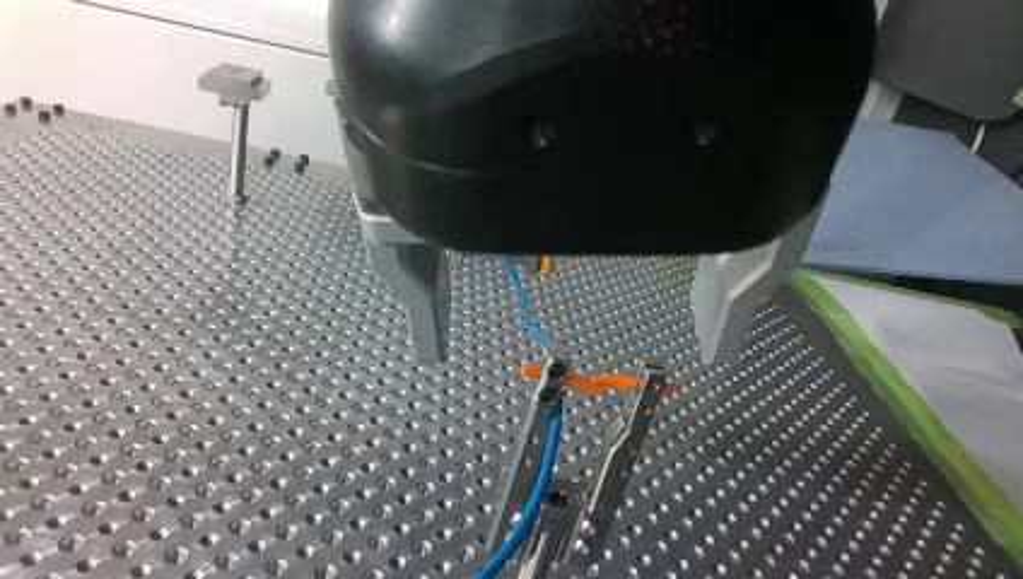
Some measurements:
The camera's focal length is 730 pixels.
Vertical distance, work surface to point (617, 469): 13.8 centimetres
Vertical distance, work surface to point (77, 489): 0.0 centimetres
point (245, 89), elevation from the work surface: 10.5 centimetres
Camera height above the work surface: 24.9 centimetres
